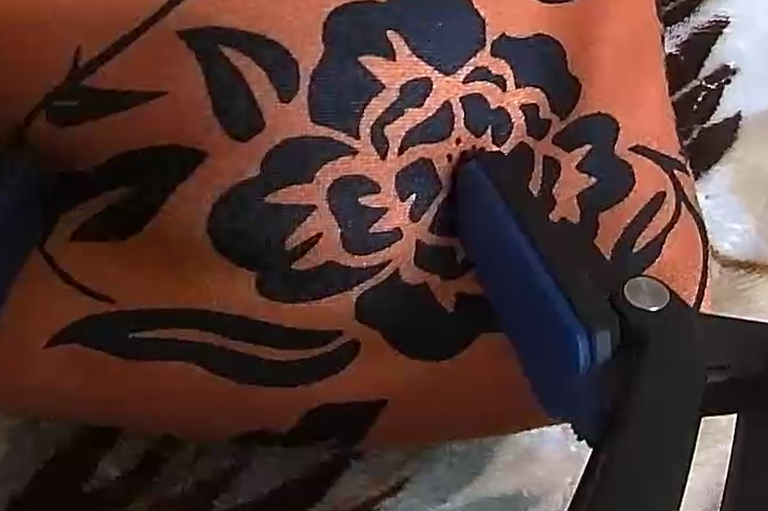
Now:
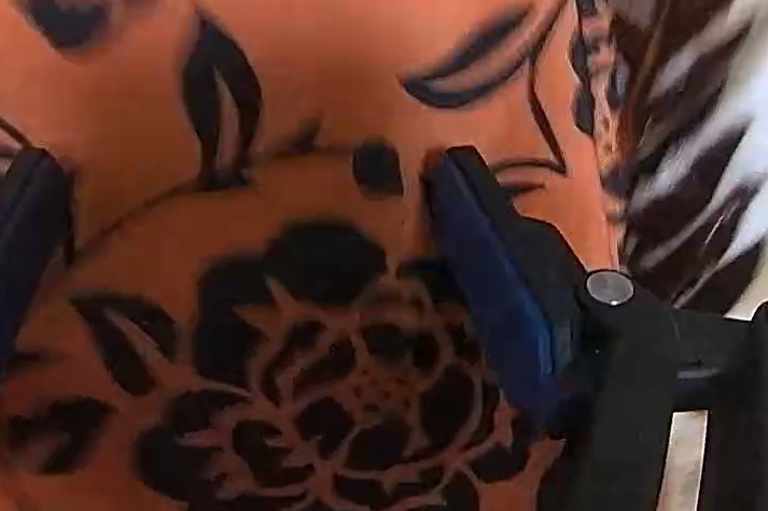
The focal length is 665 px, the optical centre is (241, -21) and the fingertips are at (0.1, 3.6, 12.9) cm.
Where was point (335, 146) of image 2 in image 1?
out of view
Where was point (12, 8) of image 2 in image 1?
out of view
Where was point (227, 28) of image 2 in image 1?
out of view
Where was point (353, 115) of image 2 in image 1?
out of view
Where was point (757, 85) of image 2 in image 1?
out of view
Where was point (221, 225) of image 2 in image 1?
out of view
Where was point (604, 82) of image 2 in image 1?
out of view
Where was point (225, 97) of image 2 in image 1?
out of view
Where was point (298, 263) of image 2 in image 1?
[416, 17]
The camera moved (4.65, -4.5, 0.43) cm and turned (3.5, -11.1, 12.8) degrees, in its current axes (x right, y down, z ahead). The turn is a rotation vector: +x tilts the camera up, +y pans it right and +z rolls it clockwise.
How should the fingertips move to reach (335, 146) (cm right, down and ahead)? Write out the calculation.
Match in image 1: out of view, so can't triangulate
Depth by eye ≈ 11.4 cm
Right of the camera ≈ 1.7 cm
Down from the camera ≈ 3.0 cm
From the fingertips = (right, down, depth) − fingertips = (1.7, 3.0, 11.4) − (0.1, 3.6, 12.9) = (1.6, -0.6, -1.5) cm
Would the fingertips close on that exact spot? maybe
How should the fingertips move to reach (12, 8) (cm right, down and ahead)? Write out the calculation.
Match in image 1: out of view, so can't triangulate
Depth by eye ≈ 14.4 cm
Right of the camera ≈ -5.2 cm
Down from the camera ≈ 0.6 cm
From the fingertips = (right, down, depth) − fingertips = (-5.2, 0.6, 14.4) − (0.1, 3.6, 12.9) = (-5.3, -3.0, 1.5) cm
Would the fingertips close on that exact spot? no
